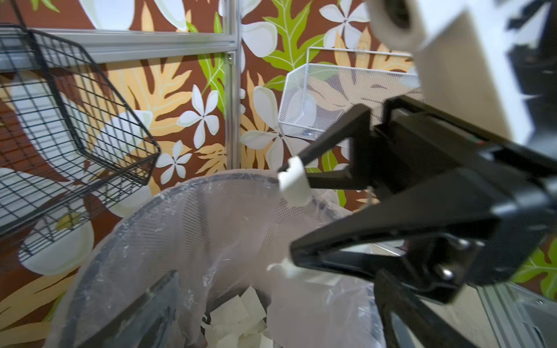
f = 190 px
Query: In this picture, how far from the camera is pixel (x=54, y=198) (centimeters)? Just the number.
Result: 26.5
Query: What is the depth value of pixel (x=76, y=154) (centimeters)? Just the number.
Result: 27.0
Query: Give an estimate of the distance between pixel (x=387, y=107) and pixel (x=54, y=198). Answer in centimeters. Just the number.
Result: 40.9
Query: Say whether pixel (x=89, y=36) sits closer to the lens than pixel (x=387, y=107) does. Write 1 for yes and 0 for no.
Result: 0
